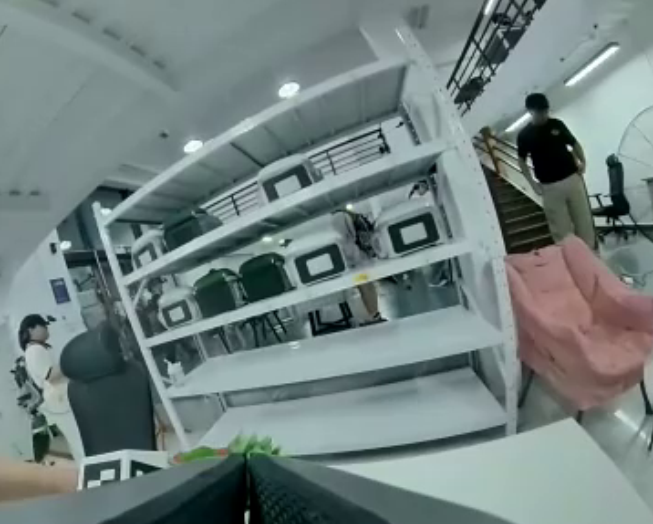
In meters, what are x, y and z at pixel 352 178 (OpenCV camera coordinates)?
(0.118, -0.357, 1.216)

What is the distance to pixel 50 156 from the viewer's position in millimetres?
1660

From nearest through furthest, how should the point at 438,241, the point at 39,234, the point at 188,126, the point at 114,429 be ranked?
the point at 114,429
the point at 438,241
the point at 39,234
the point at 188,126

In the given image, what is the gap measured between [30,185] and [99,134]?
0.947m

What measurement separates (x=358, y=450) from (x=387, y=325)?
774 millimetres

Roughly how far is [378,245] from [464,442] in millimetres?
1116

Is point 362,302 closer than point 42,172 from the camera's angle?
No

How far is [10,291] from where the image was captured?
92.69 inches

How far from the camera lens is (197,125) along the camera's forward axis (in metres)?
5.461

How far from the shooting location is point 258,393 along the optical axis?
6.616ft

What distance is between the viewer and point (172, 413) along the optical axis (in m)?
1.410

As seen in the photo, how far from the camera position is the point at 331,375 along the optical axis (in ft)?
4.284

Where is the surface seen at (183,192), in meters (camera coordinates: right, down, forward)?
(-0.889, -0.481, 1.623)

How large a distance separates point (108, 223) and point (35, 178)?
5.007 ft

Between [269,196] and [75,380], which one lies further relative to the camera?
[269,196]

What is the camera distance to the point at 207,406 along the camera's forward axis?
1.985 m

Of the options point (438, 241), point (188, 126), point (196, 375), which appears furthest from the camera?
point (188, 126)

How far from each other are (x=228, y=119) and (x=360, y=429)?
6.295 metres

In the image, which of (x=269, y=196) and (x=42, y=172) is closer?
(x=269, y=196)

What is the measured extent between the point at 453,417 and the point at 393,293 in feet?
9.372

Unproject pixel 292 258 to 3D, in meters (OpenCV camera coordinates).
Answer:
(-0.166, -0.020, 1.397)

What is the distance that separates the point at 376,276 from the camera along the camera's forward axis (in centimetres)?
125.5

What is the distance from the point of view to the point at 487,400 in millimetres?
1383
